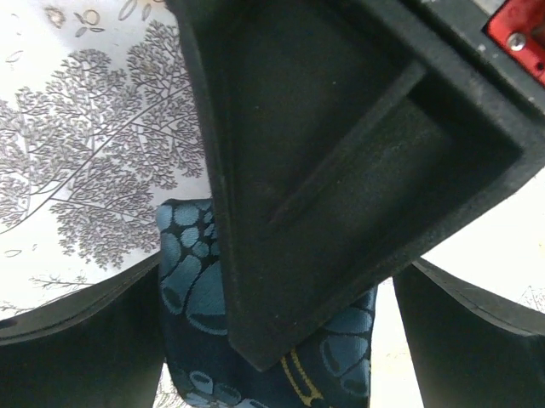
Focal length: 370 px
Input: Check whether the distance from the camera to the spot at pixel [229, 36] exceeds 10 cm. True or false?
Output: false
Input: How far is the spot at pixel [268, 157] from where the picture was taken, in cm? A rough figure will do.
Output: about 8 cm
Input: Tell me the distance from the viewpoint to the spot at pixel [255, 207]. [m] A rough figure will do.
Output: about 0.08 m
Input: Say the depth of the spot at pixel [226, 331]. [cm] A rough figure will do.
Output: about 9 cm
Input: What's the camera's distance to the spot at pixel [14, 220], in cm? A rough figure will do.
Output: about 17 cm
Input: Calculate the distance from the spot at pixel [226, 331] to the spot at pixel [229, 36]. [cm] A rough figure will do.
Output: about 7 cm
